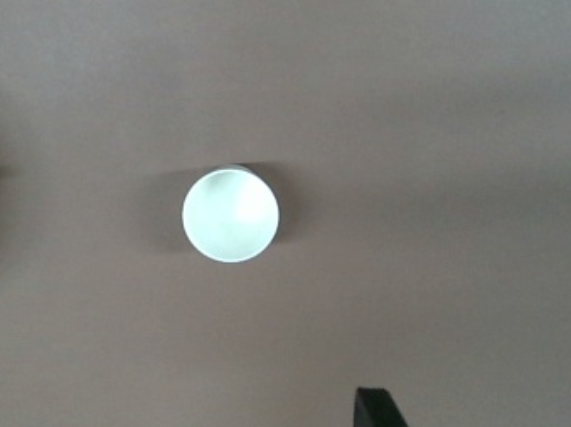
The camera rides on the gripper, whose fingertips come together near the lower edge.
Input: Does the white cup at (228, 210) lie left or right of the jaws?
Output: Right
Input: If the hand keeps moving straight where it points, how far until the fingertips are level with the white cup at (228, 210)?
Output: Approx. 0.399m
